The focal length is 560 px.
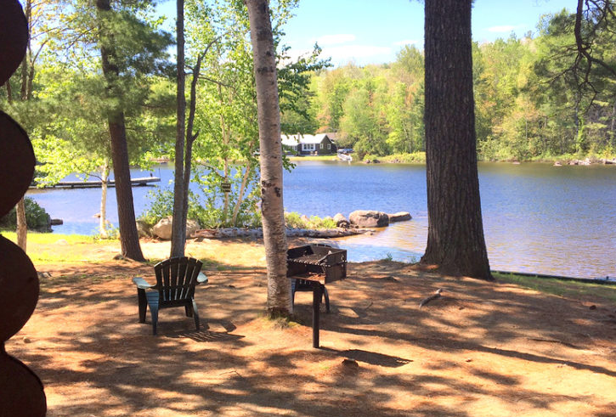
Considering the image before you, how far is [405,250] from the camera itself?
16990 millimetres

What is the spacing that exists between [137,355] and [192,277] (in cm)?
112

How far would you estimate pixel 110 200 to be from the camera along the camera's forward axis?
124 feet

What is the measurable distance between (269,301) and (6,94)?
34.3 feet

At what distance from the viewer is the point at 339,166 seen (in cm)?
6934

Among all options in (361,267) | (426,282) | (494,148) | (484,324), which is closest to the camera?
(484,324)

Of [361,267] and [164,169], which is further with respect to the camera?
[164,169]

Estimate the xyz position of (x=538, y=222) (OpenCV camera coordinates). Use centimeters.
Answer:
(916, 57, 2194)

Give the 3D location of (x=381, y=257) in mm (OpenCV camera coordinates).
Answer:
(2027, 1350, 15246)

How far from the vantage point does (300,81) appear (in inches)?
693

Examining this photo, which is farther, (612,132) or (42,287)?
(612,132)

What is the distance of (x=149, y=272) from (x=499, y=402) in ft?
25.8

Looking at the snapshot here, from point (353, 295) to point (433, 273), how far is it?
193 centimetres

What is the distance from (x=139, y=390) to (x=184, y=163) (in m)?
8.46

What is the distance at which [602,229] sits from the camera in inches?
782

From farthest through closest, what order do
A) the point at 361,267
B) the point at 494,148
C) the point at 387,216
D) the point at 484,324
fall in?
the point at 494,148, the point at 387,216, the point at 361,267, the point at 484,324

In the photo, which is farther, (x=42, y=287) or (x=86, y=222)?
(x=86, y=222)

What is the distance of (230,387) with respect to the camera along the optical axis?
13.5 ft

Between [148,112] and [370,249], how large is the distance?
26.2 ft

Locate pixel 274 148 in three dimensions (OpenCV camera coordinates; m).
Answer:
(-0.32, -0.58, 5.42)

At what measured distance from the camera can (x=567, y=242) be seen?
1764 centimetres

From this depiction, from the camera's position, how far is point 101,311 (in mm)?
6479

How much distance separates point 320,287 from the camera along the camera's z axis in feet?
17.6
